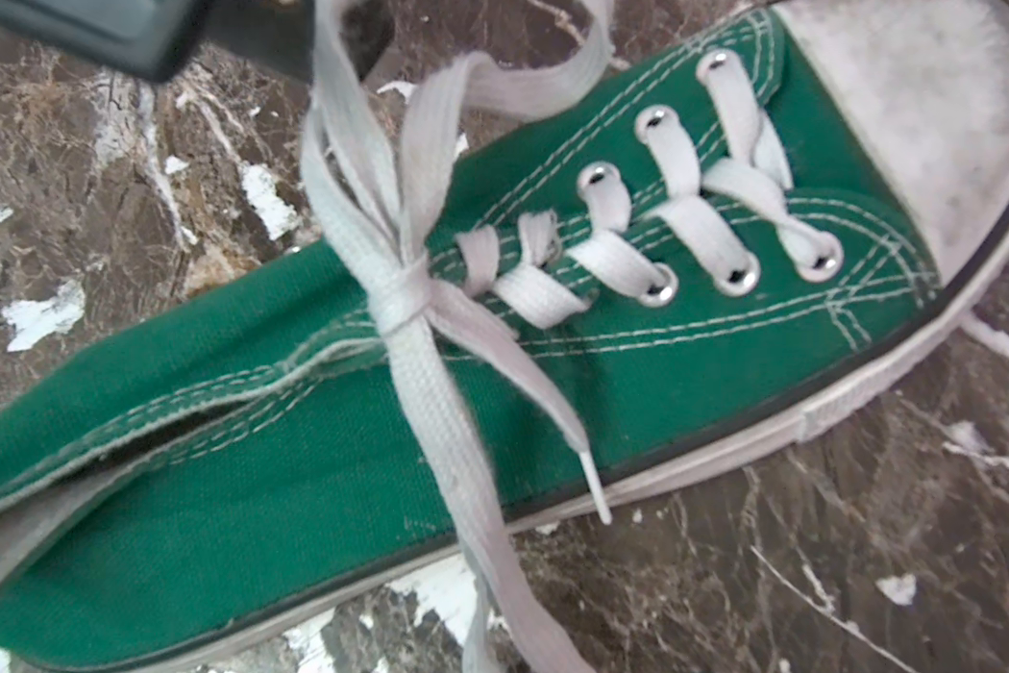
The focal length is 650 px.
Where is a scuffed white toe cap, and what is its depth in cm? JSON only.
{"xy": [930, 62], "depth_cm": 14.0}
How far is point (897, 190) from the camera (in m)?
0.136
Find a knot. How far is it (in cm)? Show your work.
Location: (398, 302)
Endpoints: (372, 317), (432, 278)
Size in pixels = √((432 - 372)² + (317 - 278)²) = 72 px
Real size ≈ 1.1 cm
Distance from the camera = focal length · real size / size in pixels = 650 · 1.1 / 72 = 9.9 cm
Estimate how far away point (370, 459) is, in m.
0.128
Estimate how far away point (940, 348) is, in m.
0.165
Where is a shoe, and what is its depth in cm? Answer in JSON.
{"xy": [565, 322], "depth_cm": 13.3}
